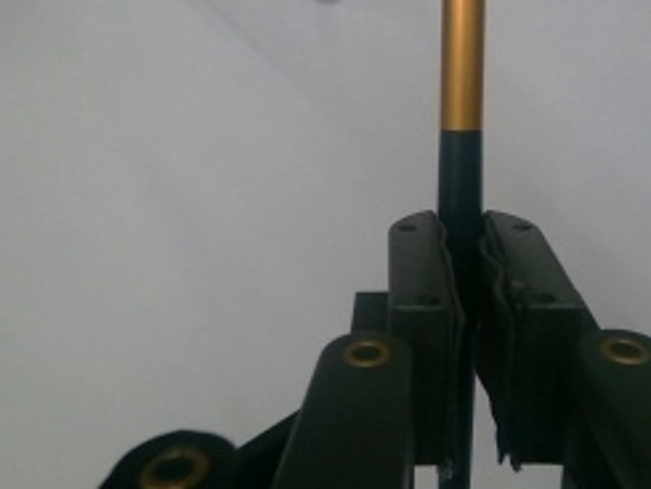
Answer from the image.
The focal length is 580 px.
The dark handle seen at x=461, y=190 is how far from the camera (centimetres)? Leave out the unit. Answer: 8.7
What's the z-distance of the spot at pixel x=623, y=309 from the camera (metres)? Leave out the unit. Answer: 0.205
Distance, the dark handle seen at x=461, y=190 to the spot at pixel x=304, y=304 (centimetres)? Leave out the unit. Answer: 14.7
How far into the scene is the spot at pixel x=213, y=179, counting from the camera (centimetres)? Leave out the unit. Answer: 25.2
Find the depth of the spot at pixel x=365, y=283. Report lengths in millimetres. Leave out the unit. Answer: 226
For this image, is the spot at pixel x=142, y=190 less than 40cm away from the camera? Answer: yes
